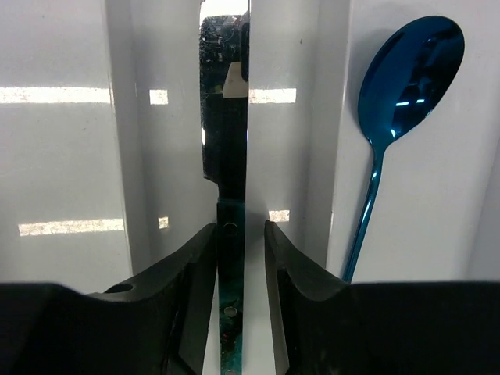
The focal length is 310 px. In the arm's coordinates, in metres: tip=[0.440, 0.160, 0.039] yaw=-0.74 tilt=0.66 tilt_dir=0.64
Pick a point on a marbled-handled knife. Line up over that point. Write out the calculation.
Marbled-handled knife: pixel (224, 19)
Where the gripper would land: (240, 229)
Gap right in the image ≈ -0.008 m
Gap up in the image ≈ 0.084 m
Image right, in the arm's axes = (cos(yaw), sin(yaw)) = (cos(-0.74), sin(-0.74)) = (0.738, -0.674)
Image up, in the arm's axes = (-sin(yaw), cos(yaw)) = (0.674, 0.738)
Move = gap right × image right + gap up × image up = -0.008 × (0.738, -0.674) + 0.084 × (0.674, 0.738) = (0.051, 0.067) m
Goal = tip + move = (0.440, 0.160) + (0.051, 0.067) = (0.491, 0.227) m
Length of the move = √(0.051² + 0.067²) = 0.084 m
Already lined up (within 0.02 m)? 0.084 ≥ 0.02, so no
